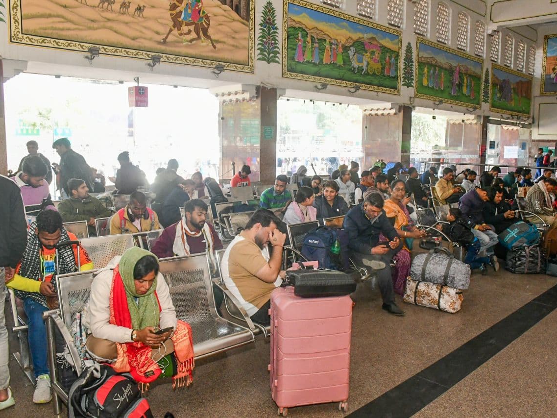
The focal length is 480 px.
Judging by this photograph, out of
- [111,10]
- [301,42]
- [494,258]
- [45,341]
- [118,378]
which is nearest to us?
[118,378]

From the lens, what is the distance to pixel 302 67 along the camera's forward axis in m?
13.1

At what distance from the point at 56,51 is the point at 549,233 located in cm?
881

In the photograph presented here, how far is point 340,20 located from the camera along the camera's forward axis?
45.6ft

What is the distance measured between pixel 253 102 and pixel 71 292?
965 centimetres

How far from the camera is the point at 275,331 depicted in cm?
342

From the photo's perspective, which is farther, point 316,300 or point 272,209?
point 272,209

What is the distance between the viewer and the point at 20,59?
820 centimetres

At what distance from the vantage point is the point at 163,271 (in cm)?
386

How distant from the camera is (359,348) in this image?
14.9 ft

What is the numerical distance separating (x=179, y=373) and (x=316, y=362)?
941mm

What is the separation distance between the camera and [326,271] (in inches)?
134

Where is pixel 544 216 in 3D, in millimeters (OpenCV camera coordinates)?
(5053, 149, 9059)

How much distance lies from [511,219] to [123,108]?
8799 mm

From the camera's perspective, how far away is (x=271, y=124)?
12653 mm

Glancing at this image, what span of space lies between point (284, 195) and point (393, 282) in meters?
2.68

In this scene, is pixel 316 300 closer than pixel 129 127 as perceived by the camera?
Yes

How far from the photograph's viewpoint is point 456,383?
12.7 ft

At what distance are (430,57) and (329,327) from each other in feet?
54.9

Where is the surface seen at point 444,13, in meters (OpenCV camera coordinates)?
(6.40, -7.53, 18.47)

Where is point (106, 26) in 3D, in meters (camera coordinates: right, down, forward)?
(-3.24, -3.44, 9.12)

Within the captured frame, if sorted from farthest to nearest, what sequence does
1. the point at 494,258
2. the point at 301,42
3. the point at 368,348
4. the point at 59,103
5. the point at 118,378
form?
the point at 301,42 → the point at 59,103 → the point at 494,258 → the point at 368,348 → the point at 118,378

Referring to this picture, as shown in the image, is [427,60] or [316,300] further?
[427,60]
